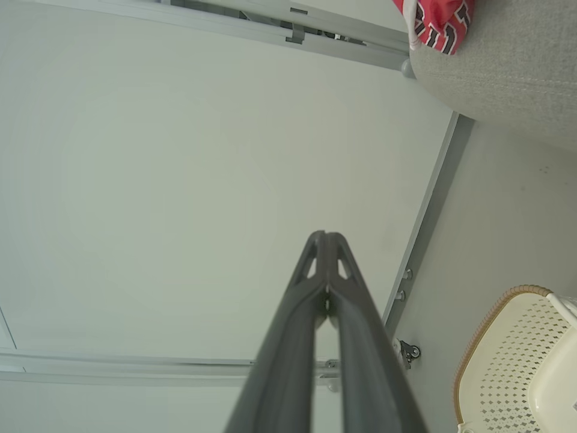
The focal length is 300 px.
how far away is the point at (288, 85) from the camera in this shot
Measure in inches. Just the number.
25.7
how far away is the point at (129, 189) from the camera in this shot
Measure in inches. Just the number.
29.4
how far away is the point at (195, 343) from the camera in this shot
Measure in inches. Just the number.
38.2
